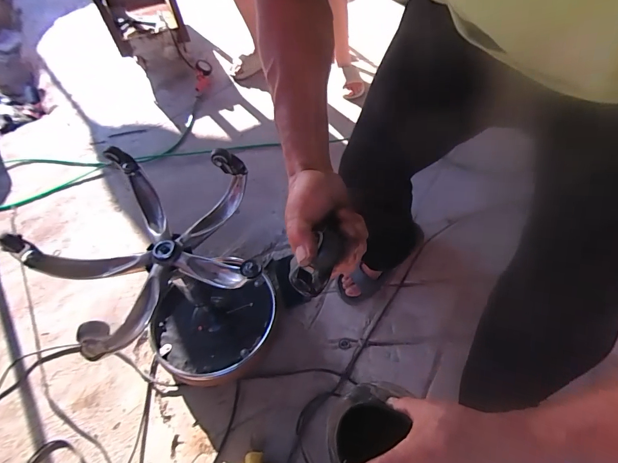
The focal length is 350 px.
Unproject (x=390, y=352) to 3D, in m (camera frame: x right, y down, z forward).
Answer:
(0.208, 0.306, 0.885)

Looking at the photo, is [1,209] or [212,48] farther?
[212,48]

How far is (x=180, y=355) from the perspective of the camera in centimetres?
88.0

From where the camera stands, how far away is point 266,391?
34.22 inches

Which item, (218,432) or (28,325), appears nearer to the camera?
(218,432)

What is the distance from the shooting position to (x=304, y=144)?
37.9 cm

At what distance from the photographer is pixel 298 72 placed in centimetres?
37.8

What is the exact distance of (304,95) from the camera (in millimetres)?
383

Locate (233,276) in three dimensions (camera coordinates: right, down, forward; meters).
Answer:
(-0.131, 0.080, 0.622)

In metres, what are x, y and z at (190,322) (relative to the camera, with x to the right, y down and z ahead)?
(-0.314, 0.241, 0.938)

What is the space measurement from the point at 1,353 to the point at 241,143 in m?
1.093

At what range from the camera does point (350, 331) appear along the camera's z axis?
91.7cm

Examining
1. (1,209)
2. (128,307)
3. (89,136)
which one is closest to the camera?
(128,307)

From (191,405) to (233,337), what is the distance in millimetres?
200

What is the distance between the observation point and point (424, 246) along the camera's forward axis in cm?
98.9

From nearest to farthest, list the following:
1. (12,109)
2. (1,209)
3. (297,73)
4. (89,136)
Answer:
1. (297,73)
2. (1,209)
3. (89,136)
4. (12,109)

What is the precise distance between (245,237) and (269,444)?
1.957ft

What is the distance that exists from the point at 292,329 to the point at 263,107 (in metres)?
1.092

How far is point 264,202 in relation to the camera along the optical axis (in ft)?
4.039

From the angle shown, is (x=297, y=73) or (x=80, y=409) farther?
(x=80, y=409)

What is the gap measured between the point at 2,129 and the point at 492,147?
2123mm

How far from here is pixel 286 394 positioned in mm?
853

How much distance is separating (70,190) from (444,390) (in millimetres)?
1488
